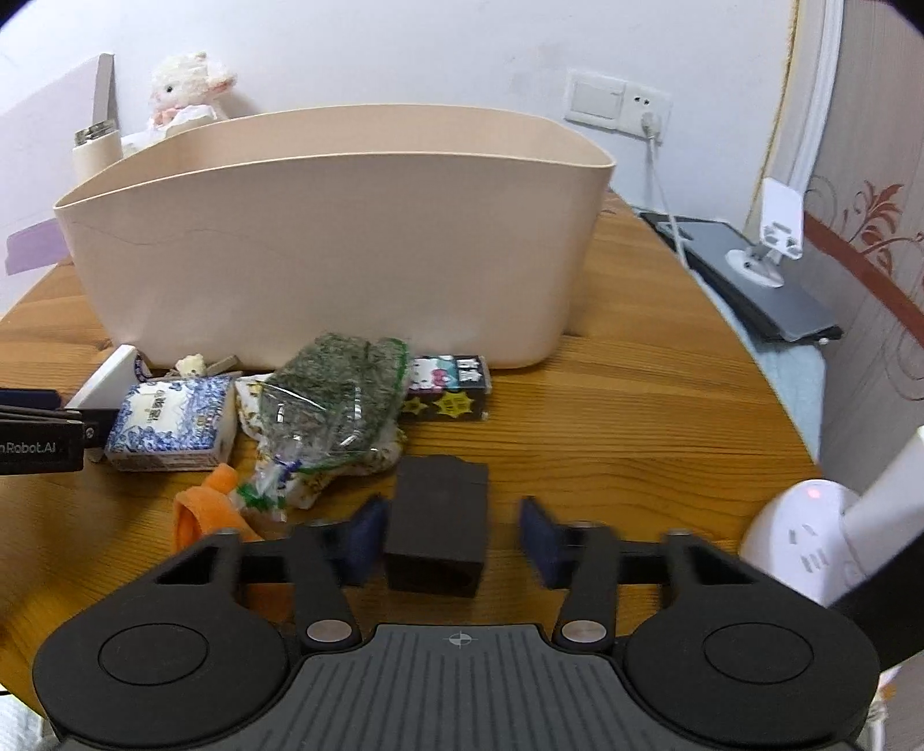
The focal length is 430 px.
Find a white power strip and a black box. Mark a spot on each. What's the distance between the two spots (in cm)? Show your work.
White power strip: at (809, 543), depth ~ 12.8 cm
Black box: at (437, 528), depth ~ 13.1 cm
Gap across the image ~ 15.3 cm
Depth gap = 13.1 - 12.8 = 0.3 cm
Distance = sqrt(gap across the image**2 + depth gap**2) = sqrt(15.3**2 + 0.3**2) = 15.3 cm
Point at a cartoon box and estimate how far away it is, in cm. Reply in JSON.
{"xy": [447, 387], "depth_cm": 18.9}
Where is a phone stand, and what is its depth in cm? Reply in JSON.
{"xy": [773, 237], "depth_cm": 41.8}
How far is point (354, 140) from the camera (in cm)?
29.2
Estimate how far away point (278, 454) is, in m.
0.143
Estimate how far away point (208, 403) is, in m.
0.172
